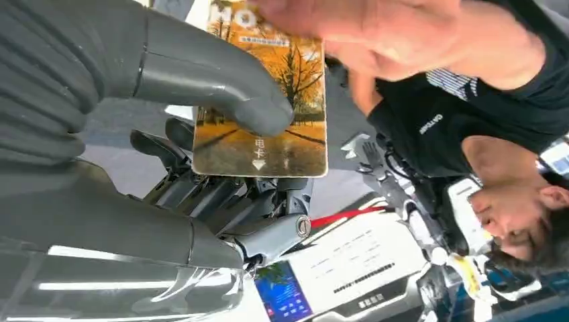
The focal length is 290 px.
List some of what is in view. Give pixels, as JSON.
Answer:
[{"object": "card", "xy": [308, 133]}]

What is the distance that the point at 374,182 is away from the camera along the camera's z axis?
1.889m

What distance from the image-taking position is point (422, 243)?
1623mm
